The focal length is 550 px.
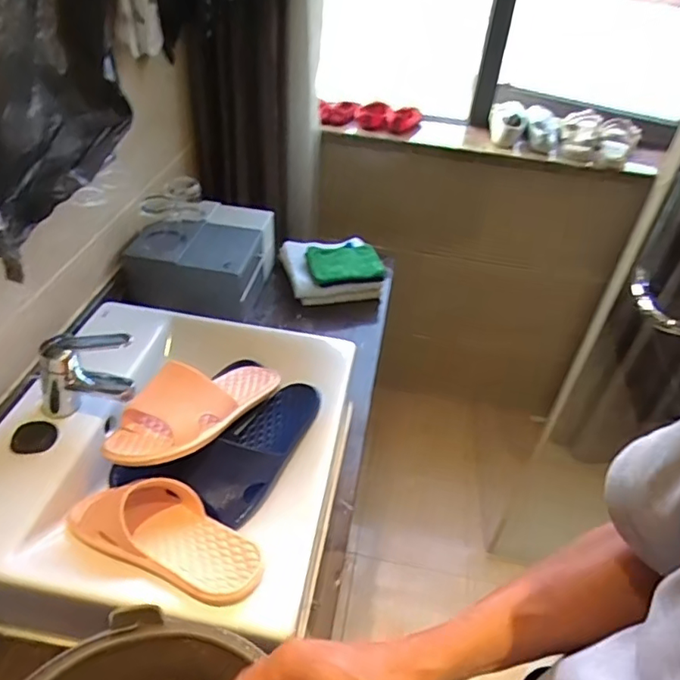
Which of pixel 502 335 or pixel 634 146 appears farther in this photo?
pixel 502 335

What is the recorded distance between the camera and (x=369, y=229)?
1.446 meters

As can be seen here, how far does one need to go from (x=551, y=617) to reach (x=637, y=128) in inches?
40.04

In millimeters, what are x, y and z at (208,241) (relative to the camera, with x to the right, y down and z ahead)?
(-241, -180, 1003)

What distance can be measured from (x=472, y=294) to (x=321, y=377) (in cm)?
82.6

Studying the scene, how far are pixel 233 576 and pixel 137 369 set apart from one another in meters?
0.414

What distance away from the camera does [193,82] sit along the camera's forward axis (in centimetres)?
105.0

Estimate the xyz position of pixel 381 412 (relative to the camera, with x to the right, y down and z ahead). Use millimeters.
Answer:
(141, 246, 1866)

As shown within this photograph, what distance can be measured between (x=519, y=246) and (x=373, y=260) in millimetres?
444

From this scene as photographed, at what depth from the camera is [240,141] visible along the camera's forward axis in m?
1.152

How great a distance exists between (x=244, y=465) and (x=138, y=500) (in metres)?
0.133

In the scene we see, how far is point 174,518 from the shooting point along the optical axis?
0.660 m

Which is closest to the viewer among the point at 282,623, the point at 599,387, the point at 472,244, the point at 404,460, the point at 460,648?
the point at 460,648

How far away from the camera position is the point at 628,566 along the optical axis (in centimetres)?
38.8

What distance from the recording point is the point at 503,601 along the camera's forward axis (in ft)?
1.306

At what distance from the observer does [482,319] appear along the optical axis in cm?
157.8

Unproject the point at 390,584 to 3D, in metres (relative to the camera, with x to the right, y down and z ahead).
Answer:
(0.140, 0.680, 1.522)

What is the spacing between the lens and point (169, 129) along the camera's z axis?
3.431ft

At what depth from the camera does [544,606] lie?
1.288 feet

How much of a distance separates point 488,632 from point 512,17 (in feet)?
3.181

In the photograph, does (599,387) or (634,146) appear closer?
(634,146)

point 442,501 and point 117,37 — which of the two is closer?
point 117,37

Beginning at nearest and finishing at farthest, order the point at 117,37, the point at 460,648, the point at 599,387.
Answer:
the point at 460,648
the point at 117,37
the point at 599,387
